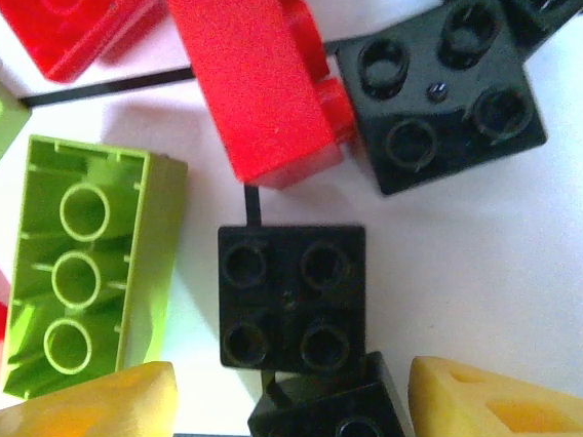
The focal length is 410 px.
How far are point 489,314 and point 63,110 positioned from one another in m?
0.13

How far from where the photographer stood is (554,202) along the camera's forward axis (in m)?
0.09

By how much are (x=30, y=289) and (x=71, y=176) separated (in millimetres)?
30

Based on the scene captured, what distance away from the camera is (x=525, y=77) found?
75mm

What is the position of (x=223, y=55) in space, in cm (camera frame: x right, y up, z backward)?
(-1.2, 2.9, -7.4)

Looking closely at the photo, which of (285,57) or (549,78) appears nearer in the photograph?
(285,57)

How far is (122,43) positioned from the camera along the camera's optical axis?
111 millimetres

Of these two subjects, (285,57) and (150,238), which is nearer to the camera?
(285,57)

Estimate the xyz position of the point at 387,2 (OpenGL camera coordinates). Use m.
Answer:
(0.023, 0.051, -0.098)

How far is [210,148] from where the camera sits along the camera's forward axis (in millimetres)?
107

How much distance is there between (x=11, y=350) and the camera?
0.10 metres

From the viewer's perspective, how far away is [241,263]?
0.278 ft

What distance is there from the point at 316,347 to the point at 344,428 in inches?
0.69

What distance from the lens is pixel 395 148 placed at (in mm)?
78

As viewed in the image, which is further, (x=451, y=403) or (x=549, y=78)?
(x=549, y=78)

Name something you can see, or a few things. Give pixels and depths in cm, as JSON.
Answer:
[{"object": "red brick", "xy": [257, 78], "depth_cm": 7.2}, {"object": "upturned green brick", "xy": [81, 264], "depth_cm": 9.5}, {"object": "black brick", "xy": [336, 431], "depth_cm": 8.0}]

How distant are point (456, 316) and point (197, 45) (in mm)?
81

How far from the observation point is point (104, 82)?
0.370ft
